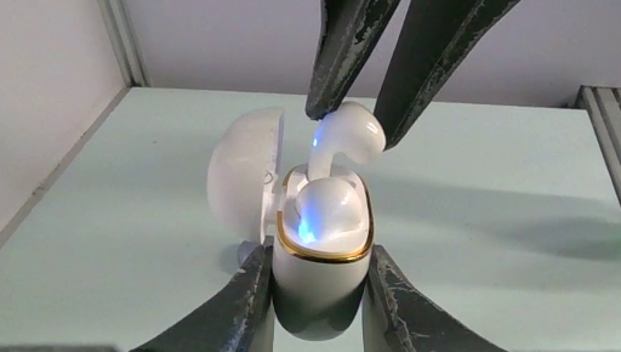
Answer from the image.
As for the spot at pixel (141,97) and the spot at pixel (300,310), the farther away is the spot at pixel (141,97).
The spot at pixel (96,243) appears at a camera distance of 23.8 in.
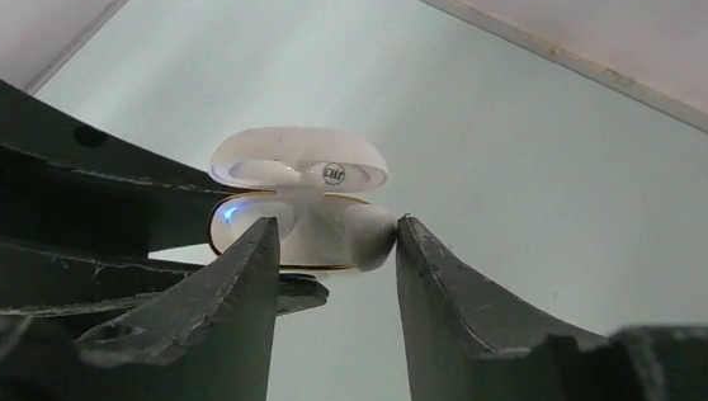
As for the spot at pixel (380,333) and the spot at pixel (237,64), the farther away is the spot at pixel (237,64).
The spot at pixel (506,170) appears at a camera distance of 22.4 in.
